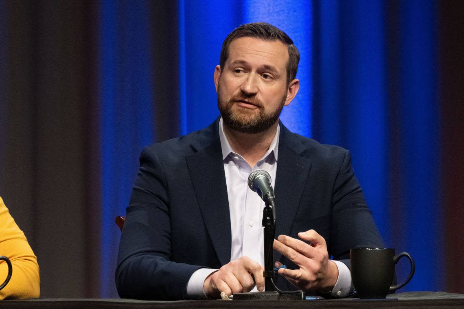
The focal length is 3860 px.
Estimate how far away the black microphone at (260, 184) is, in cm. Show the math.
Opposite edges: (265, 170), (265, 202)
Physical span across the line of sight: about 6.9 cm
Span in pixels = 202 - 170 = 32 px
Depth = focal length * physical span / span in pixels = 3860 * 6.9 / 32 = 832.3 cm
